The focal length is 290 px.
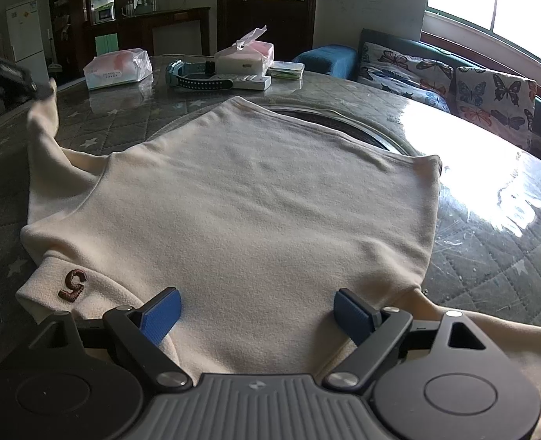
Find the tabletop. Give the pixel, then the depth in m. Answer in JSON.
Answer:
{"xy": [492, 227], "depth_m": 0.227}

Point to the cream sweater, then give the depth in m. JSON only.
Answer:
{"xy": [241, 204], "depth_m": 0.226}

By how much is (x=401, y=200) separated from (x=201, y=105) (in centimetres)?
29.2

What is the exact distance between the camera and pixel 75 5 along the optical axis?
8.174 ft

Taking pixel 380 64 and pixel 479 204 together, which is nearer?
pixel 479 204

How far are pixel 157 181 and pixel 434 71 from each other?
6.167 ft

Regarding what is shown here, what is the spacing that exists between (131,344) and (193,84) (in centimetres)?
44.4

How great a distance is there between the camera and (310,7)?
1.728 m

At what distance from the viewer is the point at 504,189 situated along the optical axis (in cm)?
28.6

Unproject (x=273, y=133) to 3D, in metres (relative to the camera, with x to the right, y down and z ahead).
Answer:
(0.004, -0.098, 0.323)

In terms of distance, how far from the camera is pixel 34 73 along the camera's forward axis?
2.478 metres

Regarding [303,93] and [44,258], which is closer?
[44,258]

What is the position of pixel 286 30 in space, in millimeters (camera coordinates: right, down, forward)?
(147, -1561, 2034)

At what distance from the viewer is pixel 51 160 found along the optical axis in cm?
21.8

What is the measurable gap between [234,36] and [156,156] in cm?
255.3

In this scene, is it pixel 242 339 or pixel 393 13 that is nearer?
pixel 242 339

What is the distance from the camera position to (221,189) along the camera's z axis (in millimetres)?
239

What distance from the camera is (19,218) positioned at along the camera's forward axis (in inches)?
7.86

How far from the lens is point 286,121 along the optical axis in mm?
348
